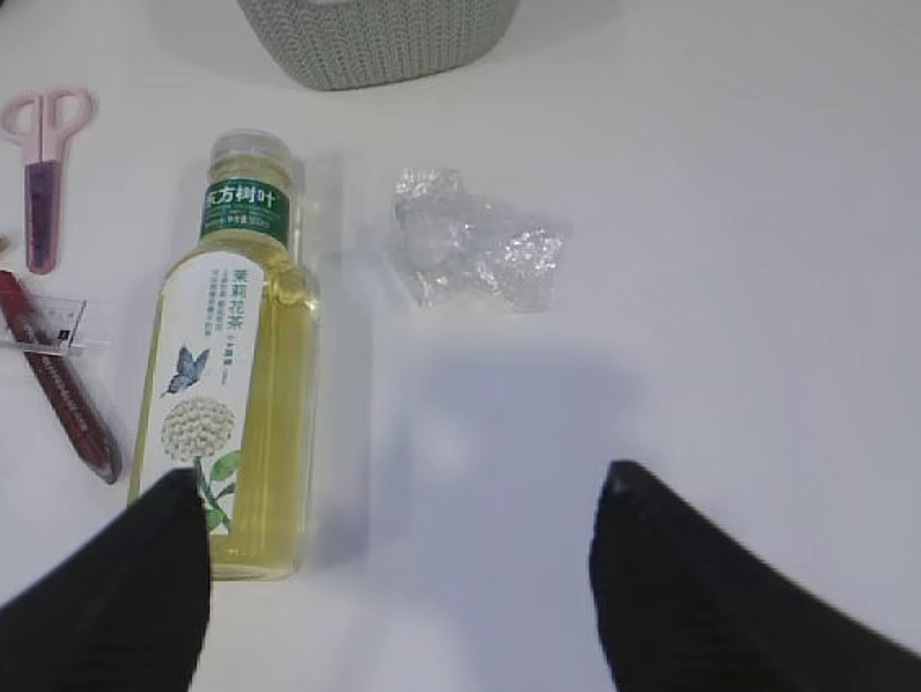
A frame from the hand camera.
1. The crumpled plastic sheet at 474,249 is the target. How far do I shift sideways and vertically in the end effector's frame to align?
1.7 inches right and 2.1 inches down
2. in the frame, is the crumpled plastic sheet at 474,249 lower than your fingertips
no
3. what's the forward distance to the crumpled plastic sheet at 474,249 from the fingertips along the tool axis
about 10.2 inches
